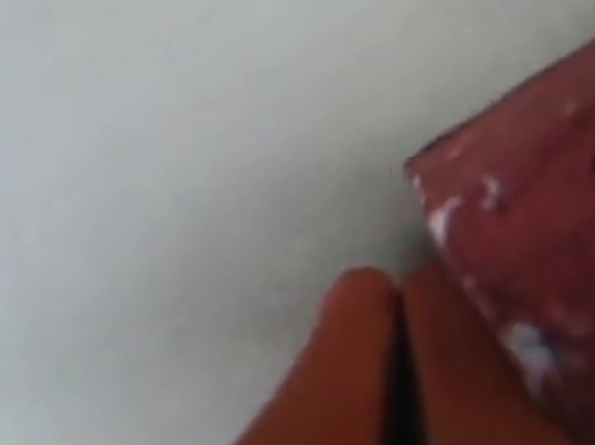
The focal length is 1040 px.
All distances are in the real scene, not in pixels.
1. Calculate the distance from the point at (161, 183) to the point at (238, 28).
2.2 cm
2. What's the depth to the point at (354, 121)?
13.6 cm
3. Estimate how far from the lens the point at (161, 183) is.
13.9 cm
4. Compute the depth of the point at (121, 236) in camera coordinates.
14.0 cm
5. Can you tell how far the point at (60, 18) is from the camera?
13.7 cm
